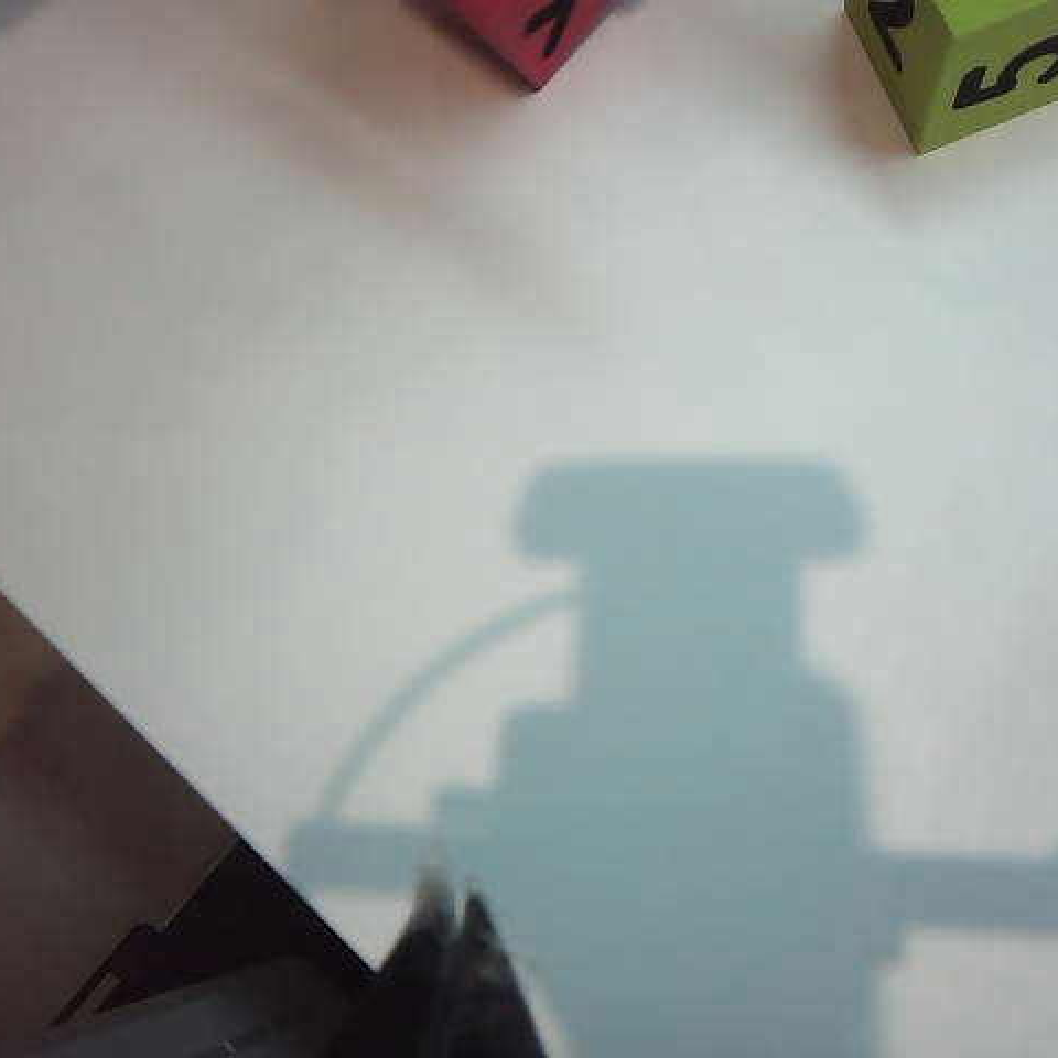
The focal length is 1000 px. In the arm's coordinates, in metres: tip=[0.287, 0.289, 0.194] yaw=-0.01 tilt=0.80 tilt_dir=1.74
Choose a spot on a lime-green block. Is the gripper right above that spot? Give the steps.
Lime-green block: at (964, 65)
Spot straight below the gripper: (632, 822)
Error right in the image ≈ 0.080 m
Error up in the image ≈ 0.174 m
Image right, in the arm's axes = (cos(yaw), sin(yaw)) = (cos(-0.01), sin(-0.01)) = (1.000, -0.010)
Image up, in the arm's axes = (-sin(yaw), cos(yaw)) = (0.010, 1.000)
Move = error right · image right + error up · image up = 0.080 · (1.000, -0.010) + 0.174 · (0.010, 1.000) = (0.082, 0.173) m
Goal = tip + move = (0.287, 0.289) + (0.082, 0.173) = (0.369, 0.462) m
Distance to move = √(0.082² + 0.173²) = 0.191 m
Lined up (within 0.02 m)? 0.191 ≥ 0.02, so no
